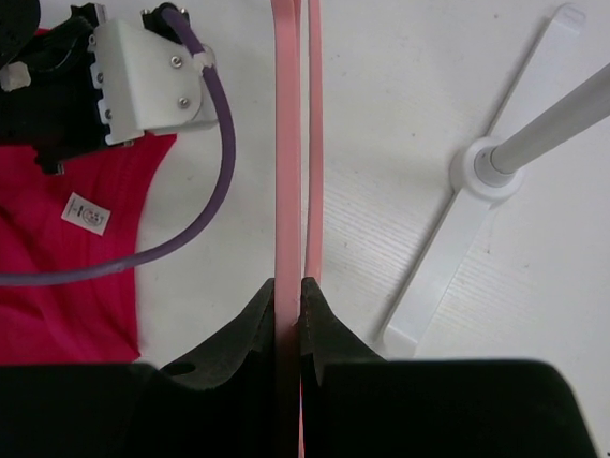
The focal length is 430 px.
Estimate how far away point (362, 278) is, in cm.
36.3
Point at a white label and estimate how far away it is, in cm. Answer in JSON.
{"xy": [80, 212], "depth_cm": 34.4}
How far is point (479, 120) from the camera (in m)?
0.394
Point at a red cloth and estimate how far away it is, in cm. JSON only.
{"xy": [83, 322], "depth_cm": 32.7}
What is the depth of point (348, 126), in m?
0.383
